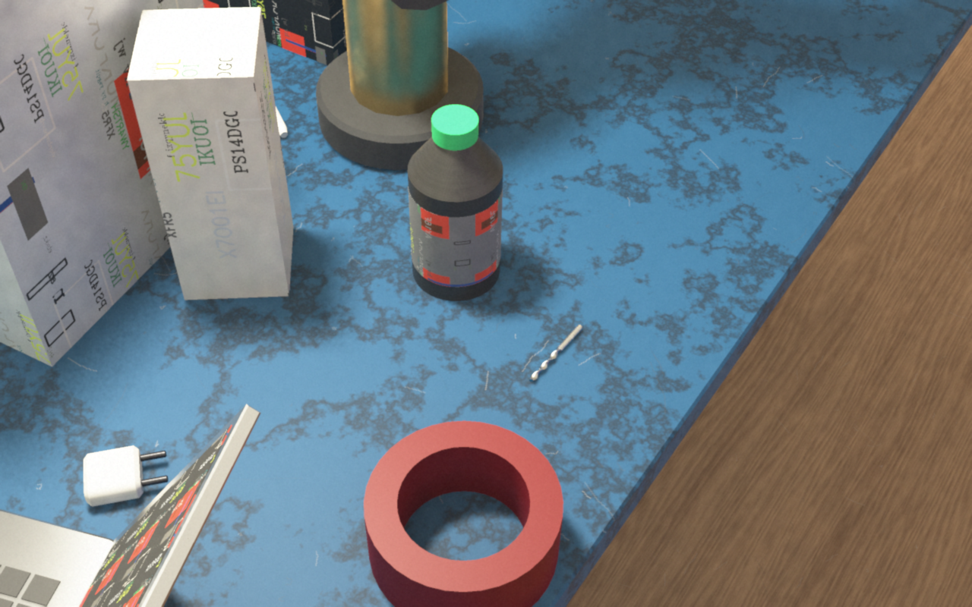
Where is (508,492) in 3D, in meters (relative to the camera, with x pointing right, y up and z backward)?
(0.014, -0.115, -0.730)

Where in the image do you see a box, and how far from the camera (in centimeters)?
(214, 149), 75.0 centimeters

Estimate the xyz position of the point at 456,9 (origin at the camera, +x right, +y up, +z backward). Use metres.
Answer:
(-0.026, 0.266, -1.090)

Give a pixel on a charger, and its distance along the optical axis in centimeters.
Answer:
(117, 475), 73.5 centimeters

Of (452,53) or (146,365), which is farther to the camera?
(452,53)

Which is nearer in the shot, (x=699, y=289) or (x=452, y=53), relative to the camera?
(x=699, y=289)

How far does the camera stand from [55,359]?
81.0 centimetres

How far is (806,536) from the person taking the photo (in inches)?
58.62

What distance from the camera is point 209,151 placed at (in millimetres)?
751

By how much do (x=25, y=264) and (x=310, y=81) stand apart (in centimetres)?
34.5

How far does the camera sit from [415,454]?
70.9 cm

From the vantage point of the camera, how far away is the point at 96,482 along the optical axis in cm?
73.1

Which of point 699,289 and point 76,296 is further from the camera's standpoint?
point 699,289

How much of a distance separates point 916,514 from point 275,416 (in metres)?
1.01

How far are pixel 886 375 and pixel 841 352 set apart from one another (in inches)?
2.70

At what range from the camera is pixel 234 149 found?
751 mm

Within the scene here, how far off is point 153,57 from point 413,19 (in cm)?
21.9

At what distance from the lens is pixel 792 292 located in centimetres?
176.1

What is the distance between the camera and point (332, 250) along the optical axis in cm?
88.6
